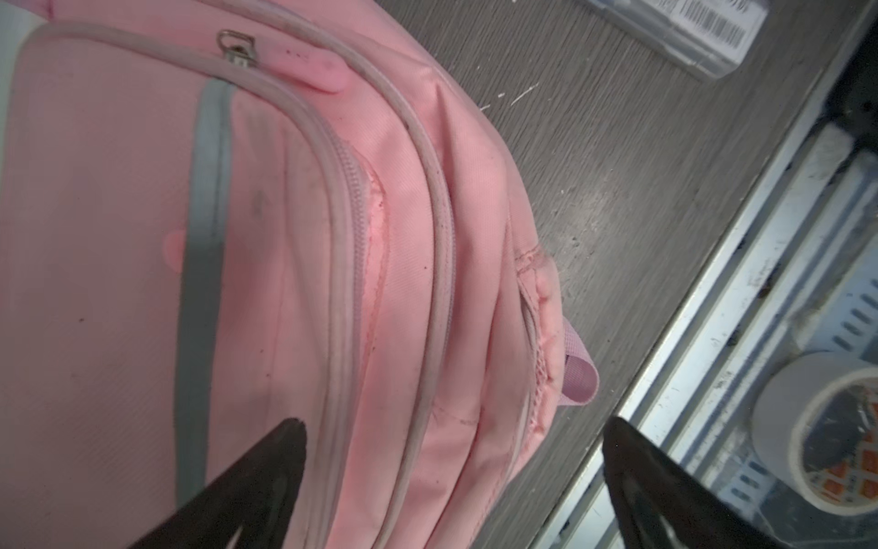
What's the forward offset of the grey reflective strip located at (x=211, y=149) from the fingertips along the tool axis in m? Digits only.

0.046

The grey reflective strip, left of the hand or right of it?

left

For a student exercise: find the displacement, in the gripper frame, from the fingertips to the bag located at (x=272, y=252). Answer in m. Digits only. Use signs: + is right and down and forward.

(-0.059, -0.044, 0.034)

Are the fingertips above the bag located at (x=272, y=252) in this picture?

no

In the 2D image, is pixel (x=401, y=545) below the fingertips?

yes

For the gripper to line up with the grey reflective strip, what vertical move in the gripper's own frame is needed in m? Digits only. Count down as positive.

-0.074

